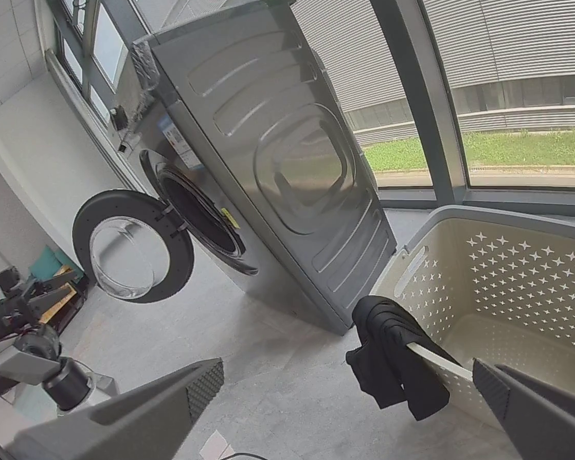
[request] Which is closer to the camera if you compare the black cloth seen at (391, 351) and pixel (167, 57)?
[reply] The black cloth seen at (391, 351) is nearer the lens.
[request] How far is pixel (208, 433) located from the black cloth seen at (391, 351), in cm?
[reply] Estimated: 76.2 centimeters.
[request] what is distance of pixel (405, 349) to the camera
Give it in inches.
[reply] Maybe 12.3 inches.
